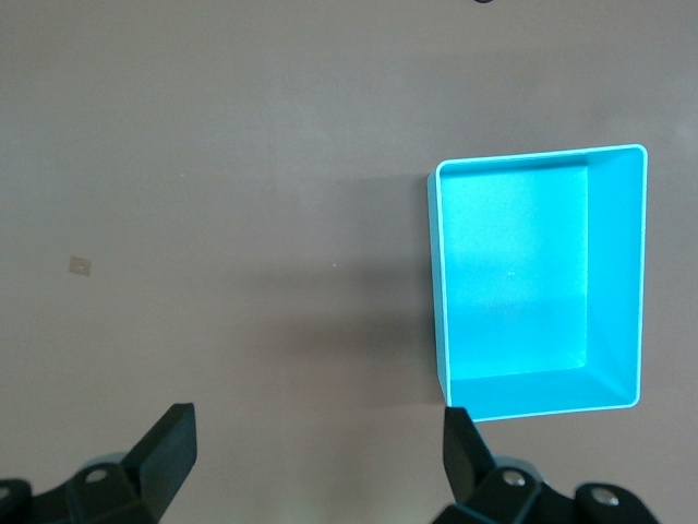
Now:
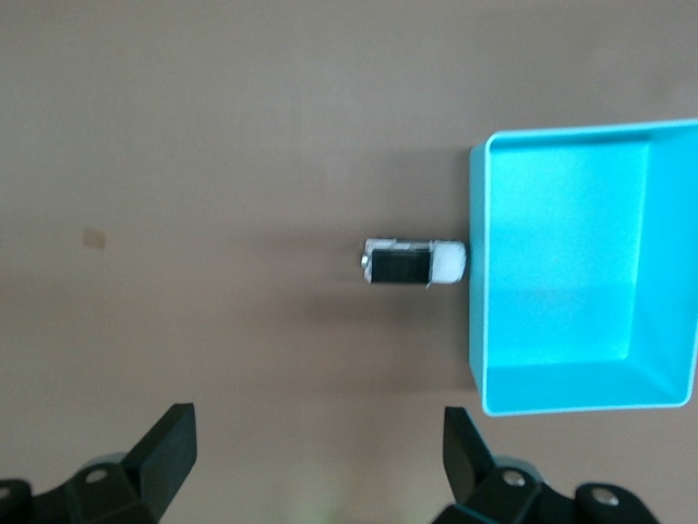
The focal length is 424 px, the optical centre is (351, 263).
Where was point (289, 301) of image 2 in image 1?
[266, 323]
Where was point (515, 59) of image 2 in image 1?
[463, 98]
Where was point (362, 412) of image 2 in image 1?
[339, 428]
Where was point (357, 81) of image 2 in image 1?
[323, 119]
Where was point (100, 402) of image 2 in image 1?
[82, 430]
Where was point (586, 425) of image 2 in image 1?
[552, 432]
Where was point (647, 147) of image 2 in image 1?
[585, 171]
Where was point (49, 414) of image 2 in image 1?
[30, 445]
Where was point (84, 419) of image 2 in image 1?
[65, 448]
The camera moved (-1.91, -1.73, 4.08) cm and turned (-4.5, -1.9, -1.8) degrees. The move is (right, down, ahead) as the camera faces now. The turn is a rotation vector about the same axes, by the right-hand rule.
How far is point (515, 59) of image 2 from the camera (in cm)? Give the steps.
Same point in image 1: (463, 98)
Lens distortion: small
With the camera's turn undone = (463, 98) rotated by (4.5, 1.9, 1.8) degrees = (488, 61)
Shift in x = 488 - 515 = -27 px
Pixels from centre = 488 - 351 = 137 px
Depth = (focal length × move right - pixels from centre × move ahead) / shift = (424 × (-1.91) - 137 × 4.08) / (-27) = (-809.84 - 558.96) / (-27) = -1368.8 / (-27) = 50.7 cm
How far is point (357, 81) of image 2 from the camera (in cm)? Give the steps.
Same point in image 1: (323, 119)
Lens distortion: small
With the camera's turn undone = (323, 119) rotated by (4.5, 1.9, 1.8) degrees = (342, 80)
Shift in x = 342 - 357 = -15 px
Pixels from centre = 342 - 351 = -9 px
Depth = (focal length × move right - pixels from centre × move ahead) / shift = (424 × (-1.91) - (-9) × 4.08) / (-15) = (-809.84 - (-36.72)) / (-15) = -773.12 / (-15) = 51.5 cm
